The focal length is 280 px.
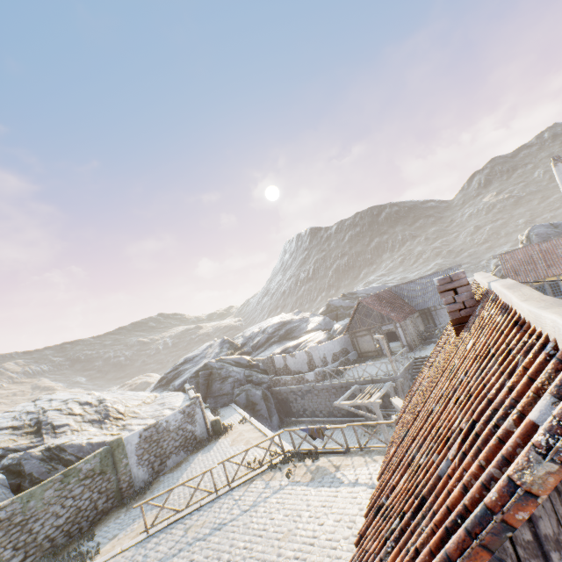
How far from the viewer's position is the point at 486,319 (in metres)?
3.88

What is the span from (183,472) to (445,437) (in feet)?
58.9

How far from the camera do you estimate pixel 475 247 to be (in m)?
76.8

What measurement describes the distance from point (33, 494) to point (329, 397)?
64.0 ft

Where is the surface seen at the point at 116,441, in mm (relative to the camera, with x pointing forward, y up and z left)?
(15523, -8853, 9096)

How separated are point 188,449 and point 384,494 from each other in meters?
18.4

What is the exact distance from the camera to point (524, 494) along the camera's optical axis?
138 centimetres

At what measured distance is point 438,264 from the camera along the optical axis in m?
74.4

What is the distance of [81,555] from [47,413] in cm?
1423

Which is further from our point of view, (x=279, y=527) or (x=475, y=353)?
(x=279, y=527)

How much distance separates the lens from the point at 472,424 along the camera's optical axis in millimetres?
2332

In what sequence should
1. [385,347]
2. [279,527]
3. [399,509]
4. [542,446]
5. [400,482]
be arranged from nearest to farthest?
[542,446] < [399,509] < [400,482] < [279,527] < [385,347]

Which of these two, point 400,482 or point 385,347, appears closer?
point 400,482

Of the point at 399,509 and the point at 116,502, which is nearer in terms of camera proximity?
the point at 399,509

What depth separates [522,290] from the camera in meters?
2.97

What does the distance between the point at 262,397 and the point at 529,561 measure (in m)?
28.1

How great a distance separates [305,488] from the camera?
1107 cm

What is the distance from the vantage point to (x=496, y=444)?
178 centimetres

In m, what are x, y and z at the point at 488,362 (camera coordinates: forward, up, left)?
(2.82, -0.82, -2.09)

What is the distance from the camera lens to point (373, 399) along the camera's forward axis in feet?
59.3

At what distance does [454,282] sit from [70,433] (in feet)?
82.4

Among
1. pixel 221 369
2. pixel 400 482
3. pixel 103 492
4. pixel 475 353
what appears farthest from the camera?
pixel 221 369

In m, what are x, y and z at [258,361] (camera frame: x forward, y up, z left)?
(33.91, -9.70, 2.70)
